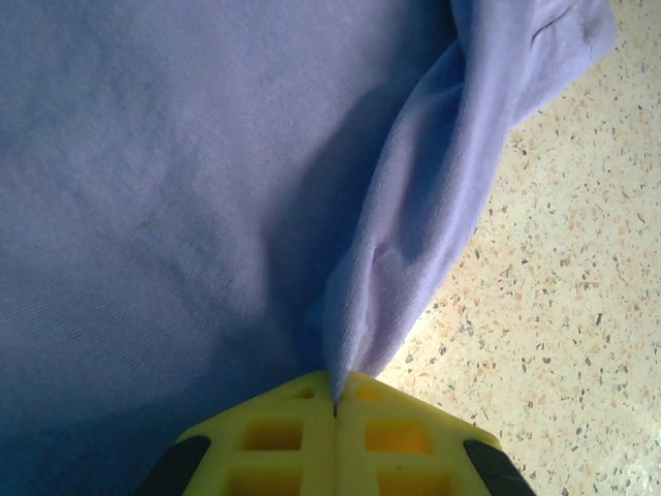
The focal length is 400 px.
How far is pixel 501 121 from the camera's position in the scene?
0.377 feet

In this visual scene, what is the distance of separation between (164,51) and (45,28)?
2.3 centimetres

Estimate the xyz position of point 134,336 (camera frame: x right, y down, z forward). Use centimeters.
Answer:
(-4.3, 1.9, 8.7)

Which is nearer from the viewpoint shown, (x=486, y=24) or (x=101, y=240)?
(x=101, y=240)

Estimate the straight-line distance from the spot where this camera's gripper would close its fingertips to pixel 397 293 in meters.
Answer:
0.028

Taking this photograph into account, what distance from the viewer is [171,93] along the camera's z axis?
9.3 centimetres

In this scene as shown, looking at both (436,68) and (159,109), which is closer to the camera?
(159,109)

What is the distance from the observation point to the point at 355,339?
8.9 centimetres

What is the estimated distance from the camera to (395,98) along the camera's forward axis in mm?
119

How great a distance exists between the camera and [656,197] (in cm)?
18.0

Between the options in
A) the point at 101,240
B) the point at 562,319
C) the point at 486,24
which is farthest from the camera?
the point at 562,319

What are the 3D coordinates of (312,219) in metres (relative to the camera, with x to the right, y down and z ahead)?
(-0.005, -0.007, 0.106)

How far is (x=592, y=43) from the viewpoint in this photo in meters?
0.146

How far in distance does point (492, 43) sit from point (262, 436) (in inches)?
4.53

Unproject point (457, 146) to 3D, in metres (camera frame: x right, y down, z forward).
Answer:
(0.033, -0.026, 0.103)

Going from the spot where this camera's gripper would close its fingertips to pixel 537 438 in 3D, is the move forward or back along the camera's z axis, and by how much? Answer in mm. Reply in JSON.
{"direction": "forward", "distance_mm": 43}

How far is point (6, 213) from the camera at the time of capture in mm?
78

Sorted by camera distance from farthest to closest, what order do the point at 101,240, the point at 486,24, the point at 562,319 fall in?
the point at 562,319
the point at 486,24
the point at 101,240

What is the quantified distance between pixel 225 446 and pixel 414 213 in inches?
2.65

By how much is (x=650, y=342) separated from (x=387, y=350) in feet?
0.458

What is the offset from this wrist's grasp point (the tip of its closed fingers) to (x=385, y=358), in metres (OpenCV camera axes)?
(0.012, -0.007, 0.006)

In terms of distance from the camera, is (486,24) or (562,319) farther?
(562,319)

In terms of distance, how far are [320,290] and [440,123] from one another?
5.5 cm

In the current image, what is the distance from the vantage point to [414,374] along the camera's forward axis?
11.8 cm

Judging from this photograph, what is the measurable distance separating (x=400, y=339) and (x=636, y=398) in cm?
12.8

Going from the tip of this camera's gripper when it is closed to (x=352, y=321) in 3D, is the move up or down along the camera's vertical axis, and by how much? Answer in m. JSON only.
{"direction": "up", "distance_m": 0.018}

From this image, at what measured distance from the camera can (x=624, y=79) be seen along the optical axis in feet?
0.587
